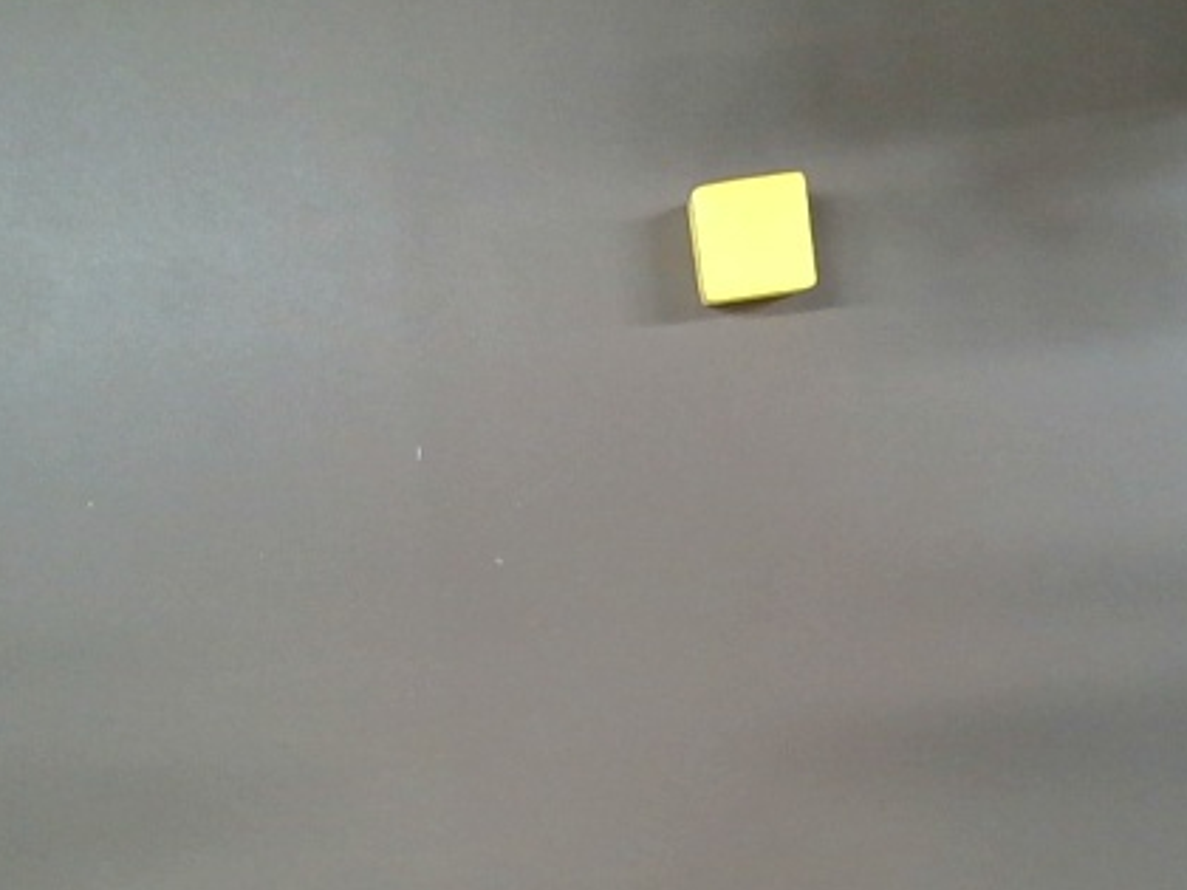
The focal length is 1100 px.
Input: Please check if the block seen at (x=747, y=238)'s width goes beyond 30 mm. Reply YES or NO.
Output: YES
Input: the depth at the block seen at (x=747, y=238)? No need to be exact.
Output: Roughly 476 mm from the viewpoint.
